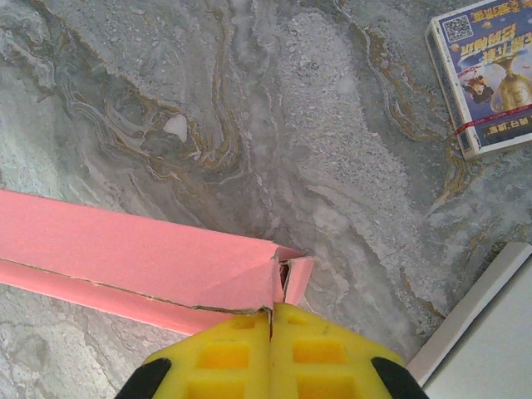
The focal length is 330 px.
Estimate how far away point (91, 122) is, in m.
0.265
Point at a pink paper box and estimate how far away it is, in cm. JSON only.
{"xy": [172, 276], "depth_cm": 9.0}
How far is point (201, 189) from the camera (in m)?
0.241
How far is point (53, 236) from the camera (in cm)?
10.2
